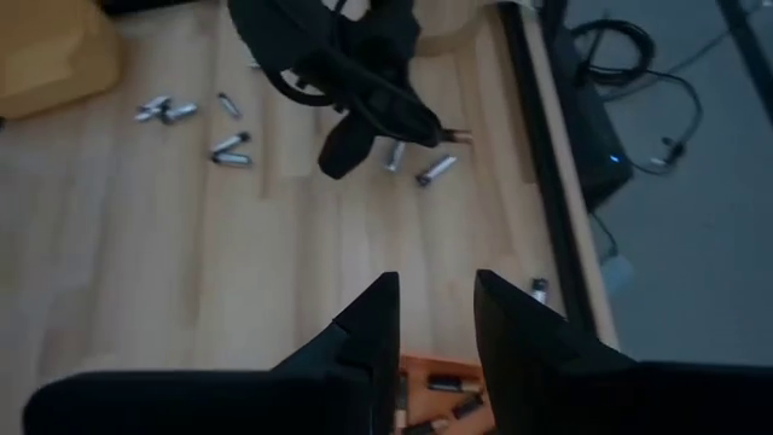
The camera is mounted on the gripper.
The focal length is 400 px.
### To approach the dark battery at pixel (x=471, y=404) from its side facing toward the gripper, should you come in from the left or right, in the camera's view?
left

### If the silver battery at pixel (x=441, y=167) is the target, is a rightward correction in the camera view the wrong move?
no

